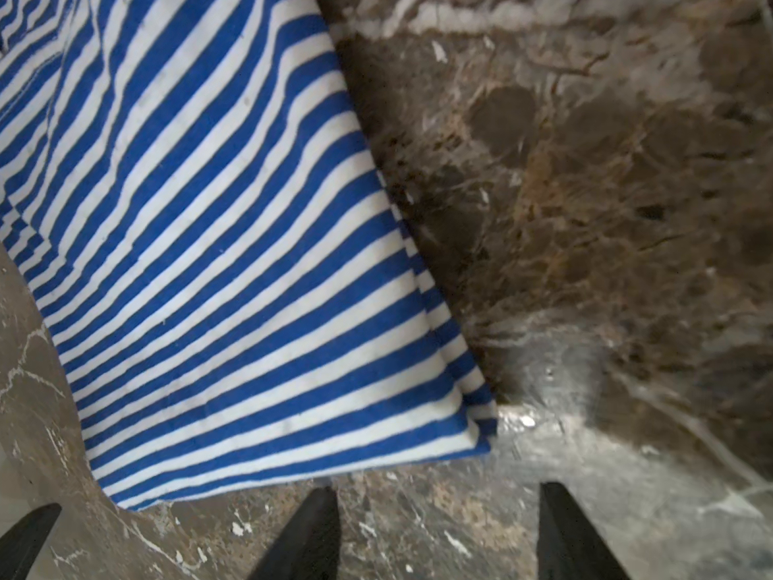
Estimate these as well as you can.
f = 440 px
Operator: Is the cloth at (155,145) leftward or rightward of the gripper?
Robot: Left!
Operator: Give me the range from the camera to the cloth at (155,145). In centimetres, please.
Robot: 13.7 cm, roughly.
